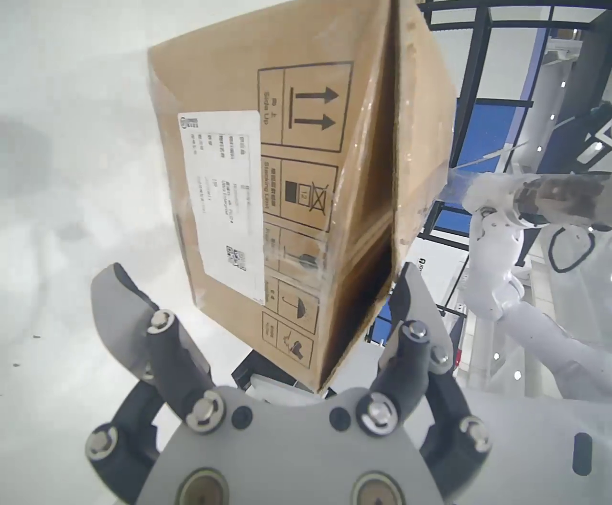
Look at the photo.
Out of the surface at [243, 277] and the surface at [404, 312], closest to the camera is the surface at [404, 312].
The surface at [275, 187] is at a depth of 123 millimeters.
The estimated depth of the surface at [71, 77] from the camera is 117 millimeters.
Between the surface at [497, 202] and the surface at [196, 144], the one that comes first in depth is the surface at [196, 144].
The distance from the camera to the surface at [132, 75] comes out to 139 millimeters.
